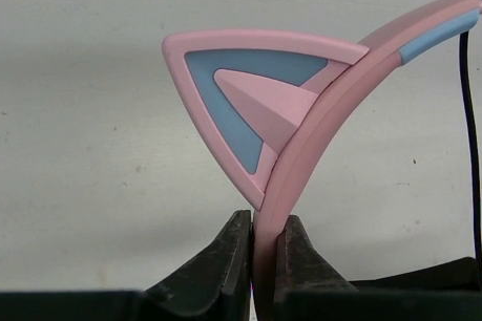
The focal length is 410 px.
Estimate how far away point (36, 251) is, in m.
0.368
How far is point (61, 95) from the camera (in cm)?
38.7
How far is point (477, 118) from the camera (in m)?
0.557
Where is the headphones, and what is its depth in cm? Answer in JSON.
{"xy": [267, 95], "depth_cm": 10.8}
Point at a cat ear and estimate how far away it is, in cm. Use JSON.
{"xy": [248, 85], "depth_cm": 10.7}
